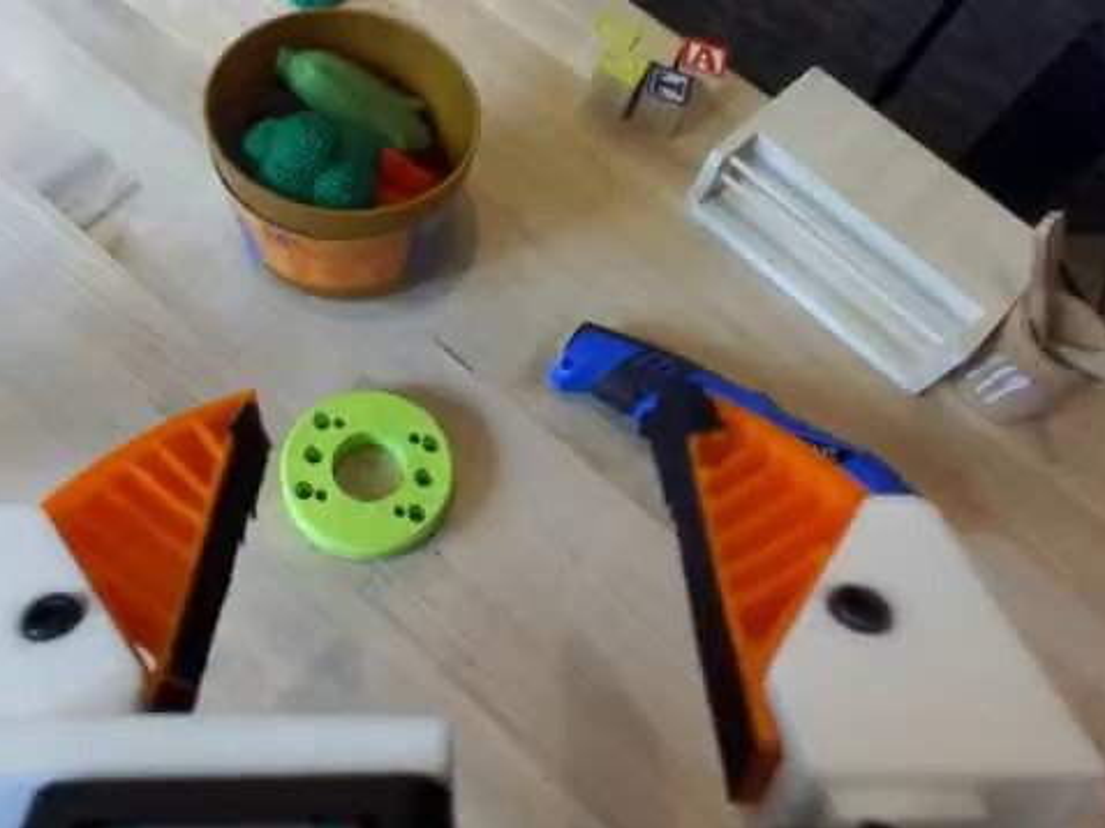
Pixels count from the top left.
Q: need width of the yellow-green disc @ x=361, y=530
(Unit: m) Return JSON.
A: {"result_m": 0.085}
